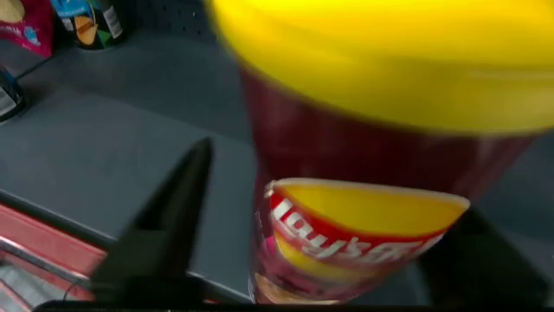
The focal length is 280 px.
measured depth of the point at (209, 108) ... 0.321 m
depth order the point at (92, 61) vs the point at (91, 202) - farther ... The point at (92, 61)
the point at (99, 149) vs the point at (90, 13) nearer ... The point at (99, 149)
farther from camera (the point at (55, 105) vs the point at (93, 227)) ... The point at (55, 105)
